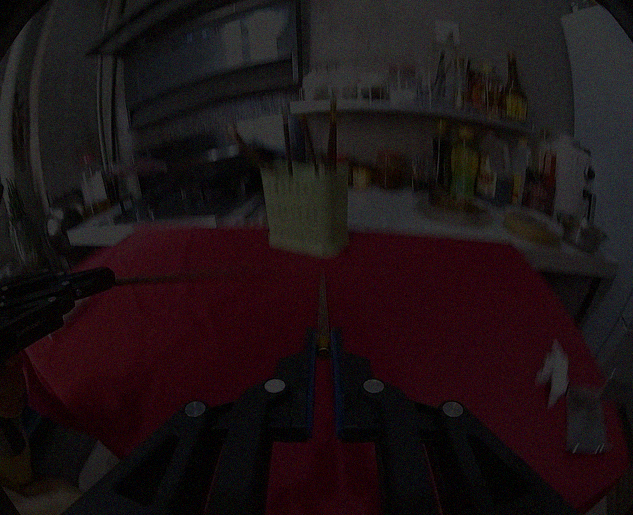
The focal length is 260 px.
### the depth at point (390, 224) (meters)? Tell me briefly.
Point (390, 224) sits 0.545 m from the camera.

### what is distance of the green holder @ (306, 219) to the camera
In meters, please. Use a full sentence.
The distance from the camera to the green holder @ (306, 219) is 0.415 m.

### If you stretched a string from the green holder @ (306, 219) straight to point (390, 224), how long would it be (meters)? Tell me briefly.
From the green holder @ (306, 219) to point (390, 224) it is 0.221 m.

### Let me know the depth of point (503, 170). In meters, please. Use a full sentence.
The distance between the camera and point (503, 170) comes out to 0.633 m.

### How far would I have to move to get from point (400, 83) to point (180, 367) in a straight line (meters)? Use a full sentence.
The vector from point (400, 83) to point (180, 367) has a length of 0.847 m.

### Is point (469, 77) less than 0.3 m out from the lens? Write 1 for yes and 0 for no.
0

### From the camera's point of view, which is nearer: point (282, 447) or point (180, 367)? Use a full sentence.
Comparing point (282, 447) and point (180, 367), the smaller distance from the camera belongs to point (282, 447).

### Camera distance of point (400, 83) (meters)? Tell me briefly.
The depth at point (400, 83) is 0.615 m.

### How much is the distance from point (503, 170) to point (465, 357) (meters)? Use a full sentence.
The actual distance between point (503, 170) and point (465, 357) is close to 0.726 m.

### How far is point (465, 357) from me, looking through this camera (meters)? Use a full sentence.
Relative to the camera, point (465, 357) sits at a depth of 0.216 m.

